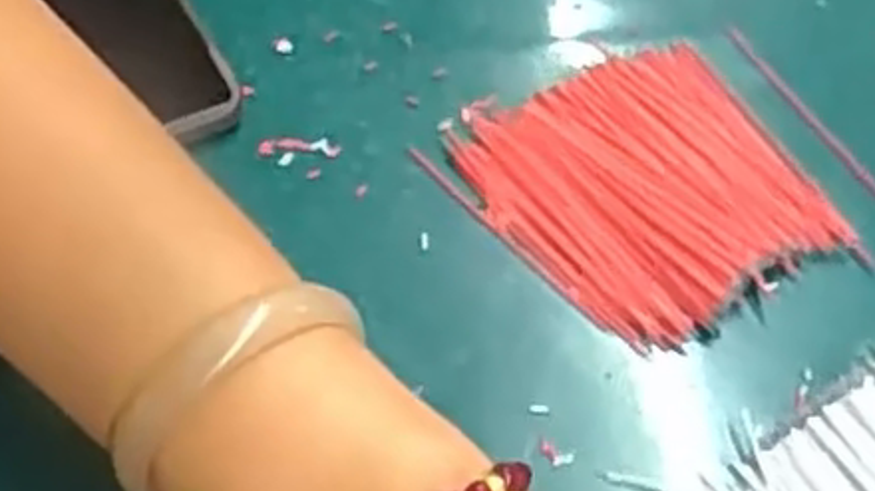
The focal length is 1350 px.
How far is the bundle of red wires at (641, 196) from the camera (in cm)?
39.9
